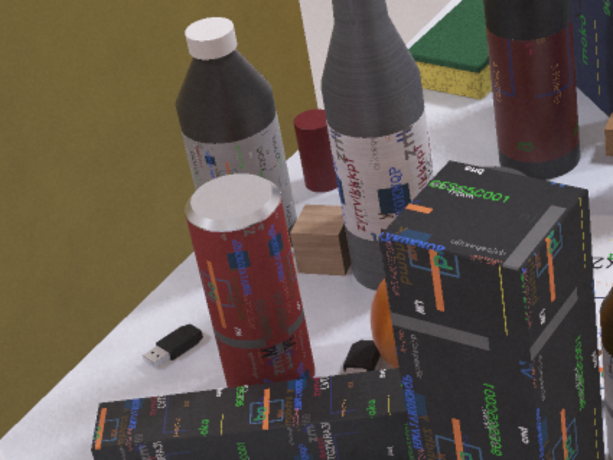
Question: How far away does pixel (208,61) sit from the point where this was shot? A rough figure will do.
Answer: Roughly 100 centimeters.

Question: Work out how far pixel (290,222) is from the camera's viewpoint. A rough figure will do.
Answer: Roughly 107 centimeters.

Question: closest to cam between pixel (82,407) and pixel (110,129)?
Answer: Pixel (82,407).

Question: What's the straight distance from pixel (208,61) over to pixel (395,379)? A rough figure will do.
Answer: Roughly 25 centimeters.

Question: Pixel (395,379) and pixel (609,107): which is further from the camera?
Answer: Pixel (609,107).

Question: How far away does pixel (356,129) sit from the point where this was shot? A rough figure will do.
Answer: Roughly 95 centimeters.

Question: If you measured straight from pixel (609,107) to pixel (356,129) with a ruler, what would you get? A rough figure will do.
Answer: Roughly 27 centimeters.

